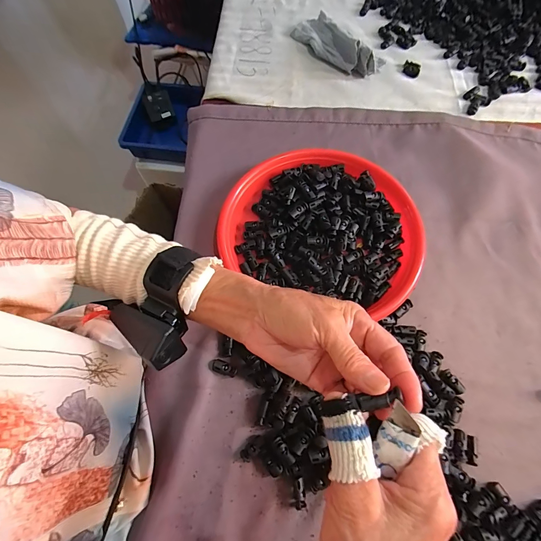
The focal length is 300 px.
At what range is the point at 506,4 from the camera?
1.781 feet

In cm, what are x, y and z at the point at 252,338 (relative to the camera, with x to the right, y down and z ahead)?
(-1.4, 5.2, 22.9)

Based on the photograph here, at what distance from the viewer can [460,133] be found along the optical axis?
461 mm

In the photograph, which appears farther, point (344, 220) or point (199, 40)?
point (199, 40)

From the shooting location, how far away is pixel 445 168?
44.4 cm

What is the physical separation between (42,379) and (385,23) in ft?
2.510

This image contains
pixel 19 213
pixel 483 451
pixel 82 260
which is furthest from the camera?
pixel 483 451

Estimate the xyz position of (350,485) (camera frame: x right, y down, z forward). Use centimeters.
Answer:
(4.2, 11.3, 16.0)

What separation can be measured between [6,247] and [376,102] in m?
0.530

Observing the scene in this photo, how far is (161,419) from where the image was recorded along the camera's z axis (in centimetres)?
33.7

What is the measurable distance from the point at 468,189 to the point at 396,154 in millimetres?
113

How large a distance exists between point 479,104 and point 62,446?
690 mm

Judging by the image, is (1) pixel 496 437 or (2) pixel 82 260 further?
(1) pixel 496 437

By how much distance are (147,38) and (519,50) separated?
0.981 m

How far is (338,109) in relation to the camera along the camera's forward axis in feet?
1.614

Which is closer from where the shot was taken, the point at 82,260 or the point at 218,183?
the point at 82,260

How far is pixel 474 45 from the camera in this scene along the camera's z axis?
53.9 cm

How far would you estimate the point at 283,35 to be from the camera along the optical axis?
57.9cm

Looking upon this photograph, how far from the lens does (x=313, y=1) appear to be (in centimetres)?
61.7

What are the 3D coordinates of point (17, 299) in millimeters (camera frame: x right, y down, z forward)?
(-174, 20, 210)

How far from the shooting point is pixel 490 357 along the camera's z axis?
0.357 metres

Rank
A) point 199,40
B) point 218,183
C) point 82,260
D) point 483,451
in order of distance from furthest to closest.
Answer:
1. point 199,40
2. point 218,183
3. point 483,451
4. point 82,260

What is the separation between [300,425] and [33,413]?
0.235m
